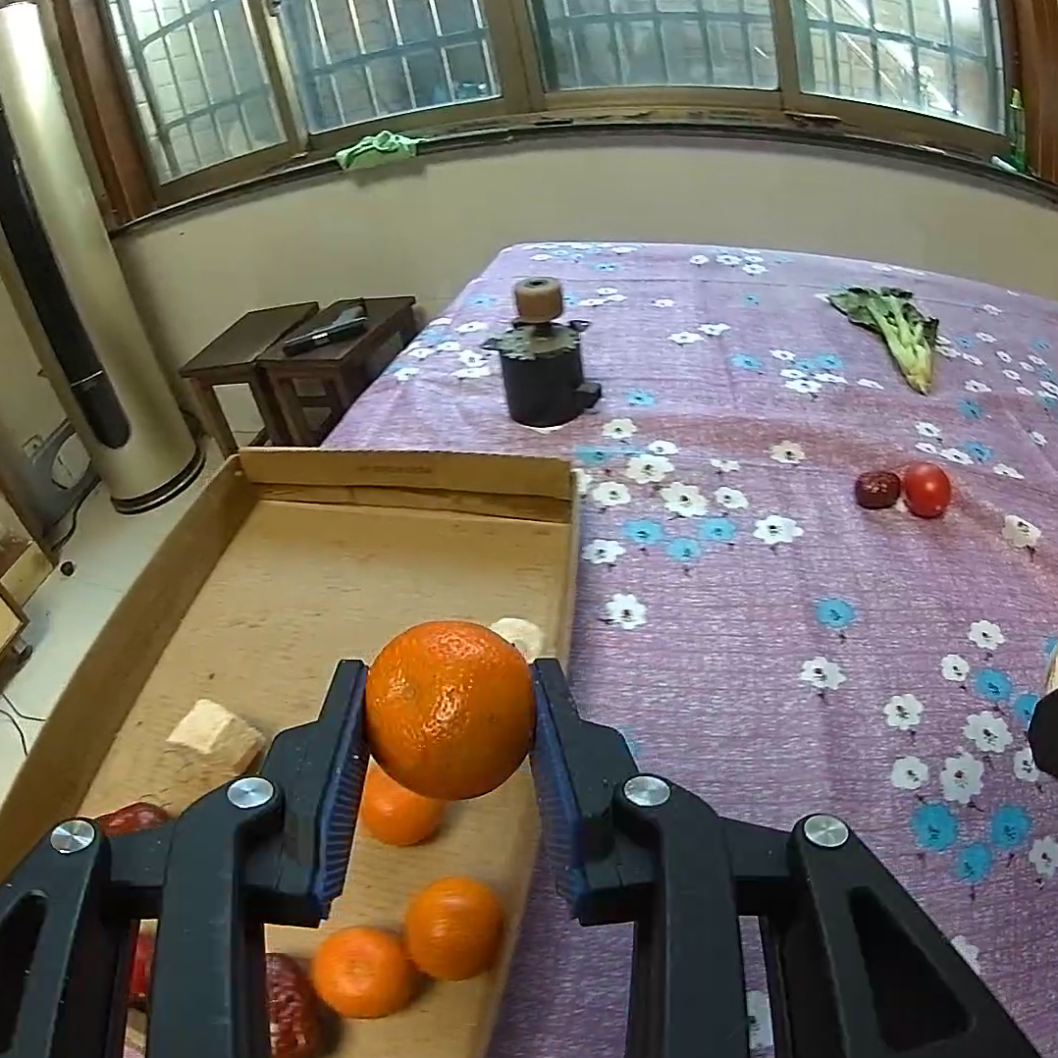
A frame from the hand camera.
### When the red tomato @ 925,486 is dragged toward the photo's centre, which side of it trails, right or left?
A: right
B: left
A: right

### If one arm comes in from the left edge of the photo and another from the right, which arm is farther from the red tomato @ 925,486, left or right?
A: right
B: left
B: left

### With a dark bar growing down from the image's top, would the orange @ 451,712 stay uncovered longer than the red tomato @ 925,486?
A: yes
B: no
A: yes

### If the photo were a map with north at the top, would the red tomato @ 925,486 be north of the orange @ 451,712?
A: yes
B: no
A: yes

